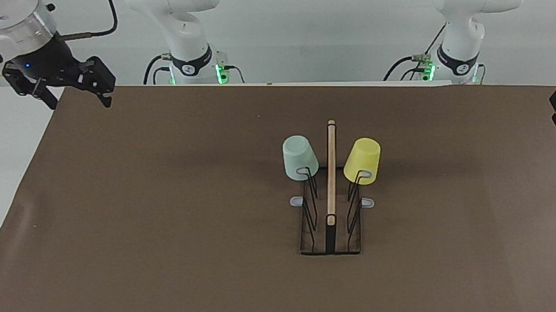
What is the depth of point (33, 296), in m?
0.88
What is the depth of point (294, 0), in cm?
170.1
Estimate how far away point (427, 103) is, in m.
1.22
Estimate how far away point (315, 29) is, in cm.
183.5
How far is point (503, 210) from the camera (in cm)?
101.4
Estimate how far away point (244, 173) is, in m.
1.07
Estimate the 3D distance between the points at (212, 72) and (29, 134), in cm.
51.5
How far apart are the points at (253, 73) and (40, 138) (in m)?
1.05
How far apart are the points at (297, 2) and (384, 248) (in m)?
1.17
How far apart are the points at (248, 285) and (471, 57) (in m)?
0.91
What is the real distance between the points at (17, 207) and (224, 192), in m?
0.47
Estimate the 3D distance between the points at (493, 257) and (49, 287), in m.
0.94
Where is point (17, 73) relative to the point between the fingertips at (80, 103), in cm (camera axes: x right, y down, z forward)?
-4.8, -3.4, -8.6
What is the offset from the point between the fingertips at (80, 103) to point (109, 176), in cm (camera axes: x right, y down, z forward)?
-10.7, 13.2, 30.7
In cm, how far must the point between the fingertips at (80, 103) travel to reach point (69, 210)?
36.8
